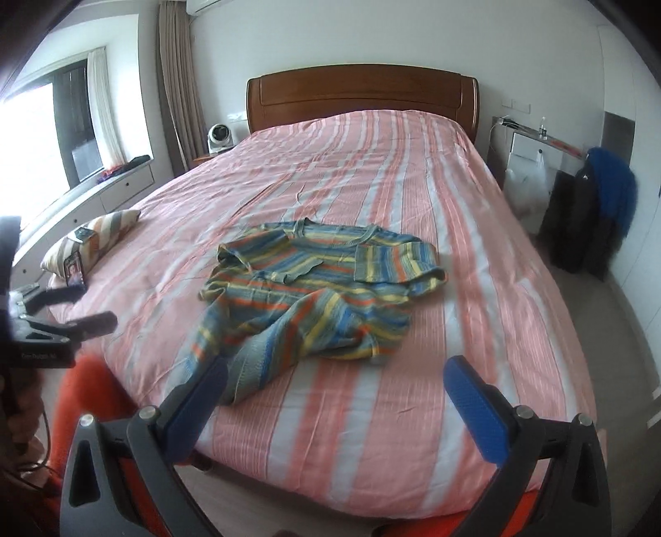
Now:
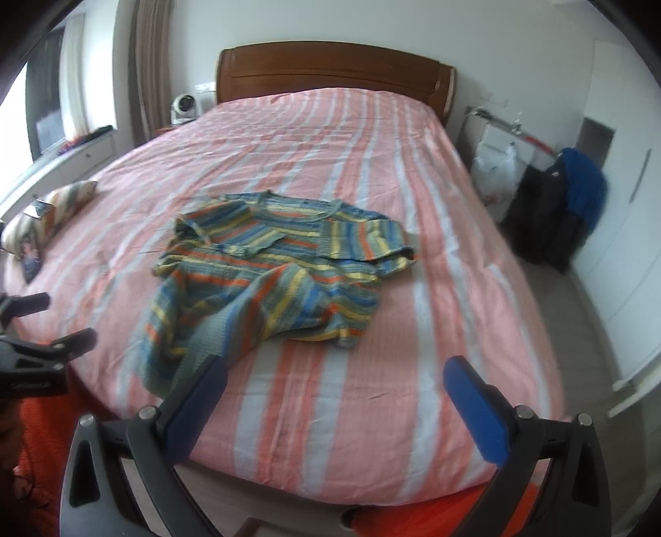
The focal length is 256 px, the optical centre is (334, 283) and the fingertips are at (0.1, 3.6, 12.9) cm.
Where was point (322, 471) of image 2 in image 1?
[350, 480]
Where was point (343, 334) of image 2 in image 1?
[375, 352]
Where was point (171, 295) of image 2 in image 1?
[216, 318]
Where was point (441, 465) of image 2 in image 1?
[464, 478]
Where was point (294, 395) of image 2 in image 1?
[327, 408]
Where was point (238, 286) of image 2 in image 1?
[279, 309]
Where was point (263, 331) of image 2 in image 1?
[300, 350]
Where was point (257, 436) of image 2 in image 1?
[291, 446]
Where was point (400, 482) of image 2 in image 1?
[424, 493]
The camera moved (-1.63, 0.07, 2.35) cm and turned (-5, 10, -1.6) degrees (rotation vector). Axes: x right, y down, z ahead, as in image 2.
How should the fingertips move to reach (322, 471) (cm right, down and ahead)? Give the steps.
Match in image 1: (350, 480)
Lens distortion: too large to triangulate
Depth by eye ≈ 21.0 cm
Right of the camera ≈ -1.2 cm
Down from the camera ≈ 19.4 cm
From the fingertips = (right, down, depth) - fingertips = (-1.2, 19.4, 21.0) - (0.1, 3.6, 12.9) = (-1.3, 15.8, 8.1) cm
Between the fingers? no
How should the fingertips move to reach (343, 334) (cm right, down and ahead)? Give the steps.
Match in image 1: (375, 352)
Lens distortion: small
Without the rotation = (375, 352) rotated by (5, -10, 1.6) degrees = (328, 328)
Shift in x = 328 - 343 = -15 px
Pixels from centre = 328 - 334 = -6 px
Depth = (focal length × move right - pixels from centre × move ahead) / shift = (256 × (-1.63) - (-6) × 2.35) / (-15) = (-417.28 - (-14.1)) / (-15) = -403.18 / (-15) = 26.9 cm
Right of the camera ≈ 1.0 cm
Down from the camera ≈ 5.5 cm
From the fingertips = (right, down, depth) - fingertips = (1.0, 5.5, 26.9) - (0.1, 3.6, 12.9) = (0.9, 1.9, 14.0) cm
Between the fingers? no
